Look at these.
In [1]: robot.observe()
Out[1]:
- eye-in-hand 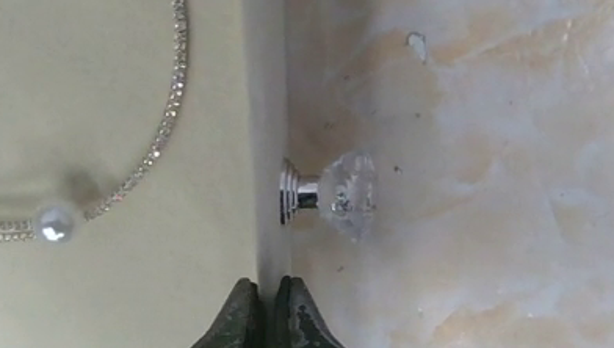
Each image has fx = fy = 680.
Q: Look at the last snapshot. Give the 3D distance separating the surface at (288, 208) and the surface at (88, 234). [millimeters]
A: 53 millimetres.
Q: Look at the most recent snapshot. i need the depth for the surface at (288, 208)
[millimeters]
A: 149 millimetres.
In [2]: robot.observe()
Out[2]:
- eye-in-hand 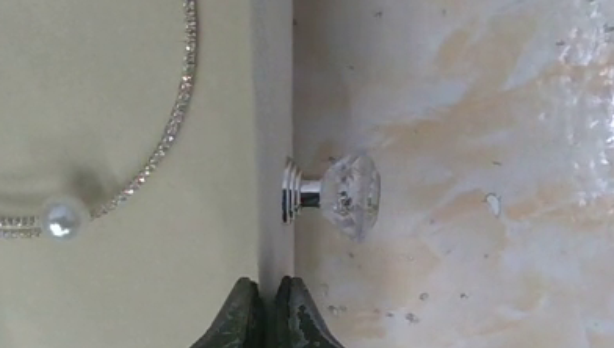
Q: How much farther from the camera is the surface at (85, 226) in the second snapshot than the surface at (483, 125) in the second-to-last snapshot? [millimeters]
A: 28 millimetres.
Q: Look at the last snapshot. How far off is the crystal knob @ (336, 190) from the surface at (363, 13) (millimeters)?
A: 41 millimetres.
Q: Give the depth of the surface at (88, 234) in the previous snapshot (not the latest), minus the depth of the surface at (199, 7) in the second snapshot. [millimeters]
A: 23 millimetres.
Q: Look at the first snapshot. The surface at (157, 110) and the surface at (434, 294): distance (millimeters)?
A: 77 millimetres.
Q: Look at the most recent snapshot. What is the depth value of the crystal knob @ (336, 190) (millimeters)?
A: 161 millimetres.
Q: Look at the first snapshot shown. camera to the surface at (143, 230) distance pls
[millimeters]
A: 163 millimetres.
